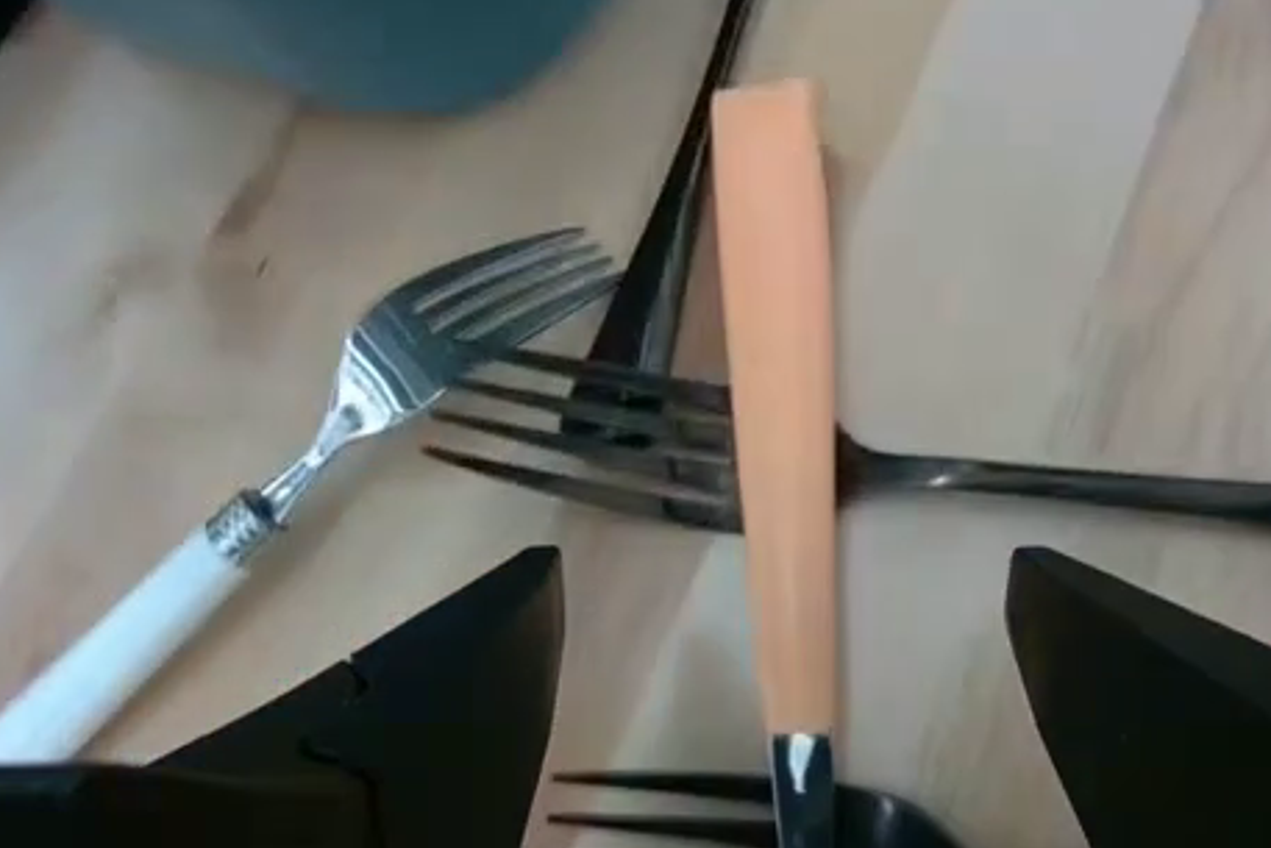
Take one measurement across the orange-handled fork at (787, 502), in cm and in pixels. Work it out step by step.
Actual size ≈ 1.4 cm
Edges: (741, 506), (833, 499)
Size in pixels = √((833 − 741)² + (506 − 499)²) = 92 px
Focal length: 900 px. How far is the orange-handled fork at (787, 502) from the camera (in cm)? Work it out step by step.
Depth = focal length × actual size ÷ size in pixels = 900 × 1.4 ÷ 92 = 13.7 cm
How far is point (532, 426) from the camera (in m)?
0.159
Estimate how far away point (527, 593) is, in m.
0.091
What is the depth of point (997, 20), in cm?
16.6
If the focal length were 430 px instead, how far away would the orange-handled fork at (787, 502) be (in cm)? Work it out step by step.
Depth = focal length × actual size ÷ size in pixels = 430 × 1.4 ÷ 92 = 6.5 cm
